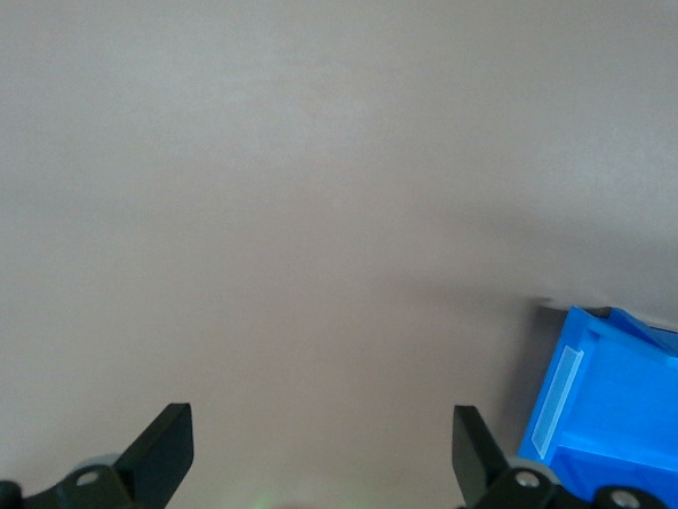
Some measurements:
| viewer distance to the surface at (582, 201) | 55.0 cm. |
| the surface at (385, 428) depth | 65.6 cm. |
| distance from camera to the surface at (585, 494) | 54.6 cm. |
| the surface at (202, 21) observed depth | 56.0 cm. |
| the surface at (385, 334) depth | 62.3 cm. |
